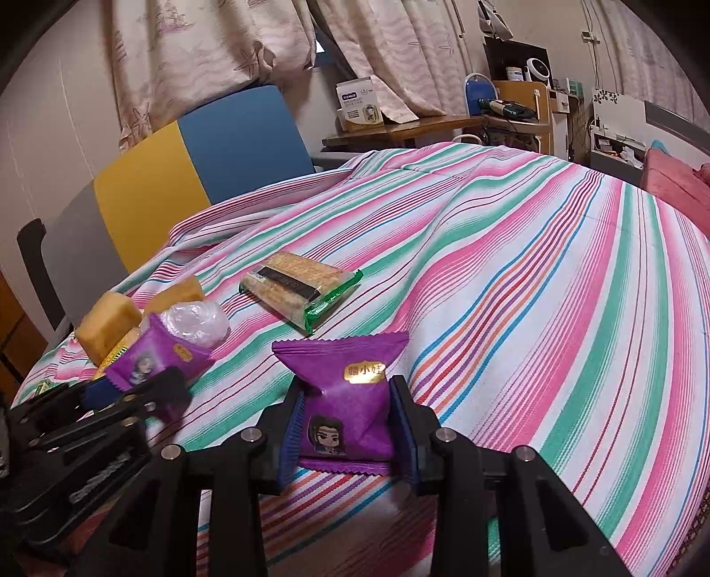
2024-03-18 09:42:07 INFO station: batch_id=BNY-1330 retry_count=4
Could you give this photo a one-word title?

Snacktime

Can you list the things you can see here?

There are purple packets, a clear and green packet, tan block-shaped items, a striped cloth, a black gripper, a chair-like backrest, curtains and a box on a wooden surface.

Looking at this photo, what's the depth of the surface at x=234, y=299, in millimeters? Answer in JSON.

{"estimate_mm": 234}

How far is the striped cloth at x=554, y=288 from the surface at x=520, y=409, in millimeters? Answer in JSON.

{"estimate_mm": 92}

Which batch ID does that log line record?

The batch ID recorded is BNY-1330.

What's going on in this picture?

A black gripper is holding a small purple wrapped packet above a striped cloth, with other packaged items nearby and a room with curtains behind.

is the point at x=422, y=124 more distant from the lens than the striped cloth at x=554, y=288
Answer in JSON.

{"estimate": true}

